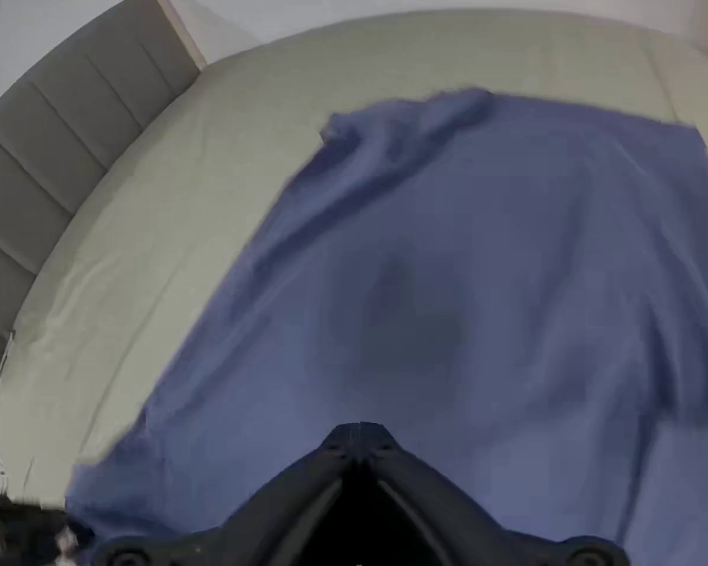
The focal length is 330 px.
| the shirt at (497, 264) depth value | 23 centimeters |
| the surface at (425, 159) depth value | 31 centimeters |
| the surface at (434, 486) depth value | 7 centimeters |
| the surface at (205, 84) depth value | 74 centimeters |
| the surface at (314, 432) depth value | 21 centimeters |
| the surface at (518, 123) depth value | 31 centimeters |
